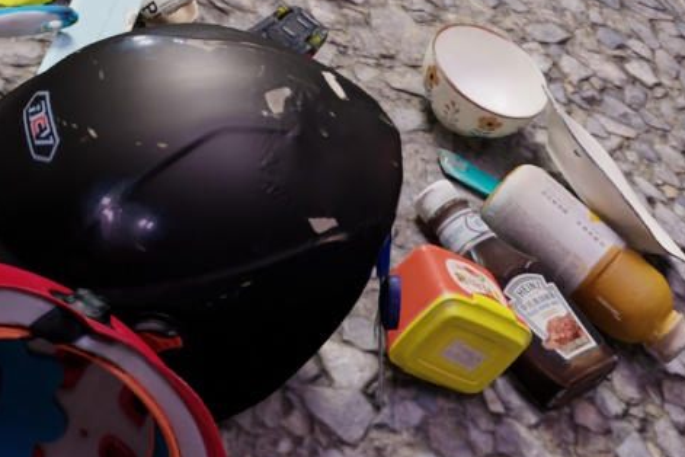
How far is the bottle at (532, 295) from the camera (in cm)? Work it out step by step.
Edge pixels: (420, 191), (589, 391)
True span across the view: about 20.2 cm
Span in the image = sqrt((589 - 420)^2 + (391 - 191)^2) = 262 px
Focal length: about 1330 px
Distance from the camera = focal length * true span / span in the image = 1330 * 20.2 / 262 = 102.5 cm
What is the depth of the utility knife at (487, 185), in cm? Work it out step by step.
Edge pixels: (438, 162), (683, 259)
True span across the view: about 22.4 cm
Span in the image = sqrt((683 - 438)^2 + (259 - 162)^2) = 264 px
Distance from the camera = focal length * true span / span in the image = 1330 * 22.4 / 264 = 112.8 cm
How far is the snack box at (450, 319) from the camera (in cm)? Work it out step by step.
Edge pixels: (452, 251), (452, 390)
True span across the view: about 10.0 cm
Span in the image = 390 - 251 = 139 px
Distance from the camera = focal length * true span / span in the image = 1330 * 10.0 / 139 = 95.7 cm
